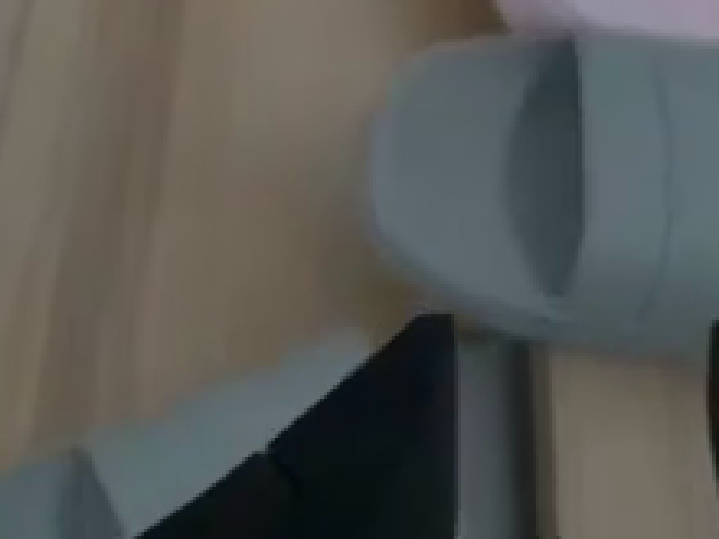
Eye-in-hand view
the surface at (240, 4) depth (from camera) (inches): 15.4
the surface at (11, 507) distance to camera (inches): 10.6
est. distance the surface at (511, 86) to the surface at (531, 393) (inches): 3.8
